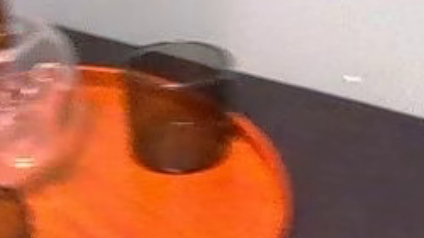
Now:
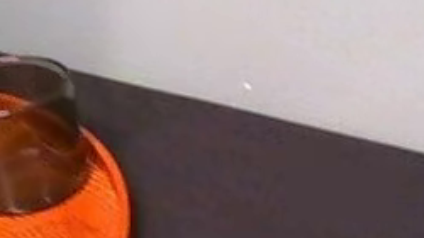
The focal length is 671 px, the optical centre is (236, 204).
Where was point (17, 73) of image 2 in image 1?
[185, 54]
